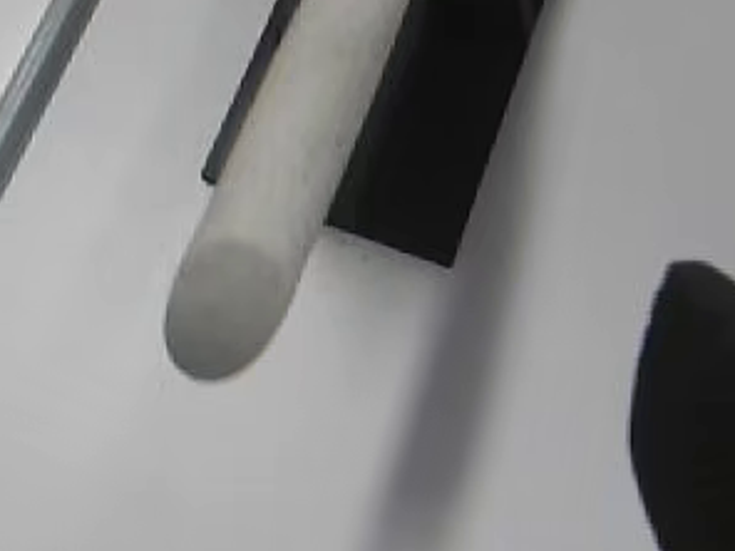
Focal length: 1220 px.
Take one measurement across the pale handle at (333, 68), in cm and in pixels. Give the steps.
True size ≈ 1.8 cm
Edge pixels: (282, 47), (376, 87)
Size in pixels = √((376 - 282)² + (87 - 47)²) = 102 px
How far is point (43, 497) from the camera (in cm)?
32.8
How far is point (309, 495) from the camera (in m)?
0.33
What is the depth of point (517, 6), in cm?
35.8
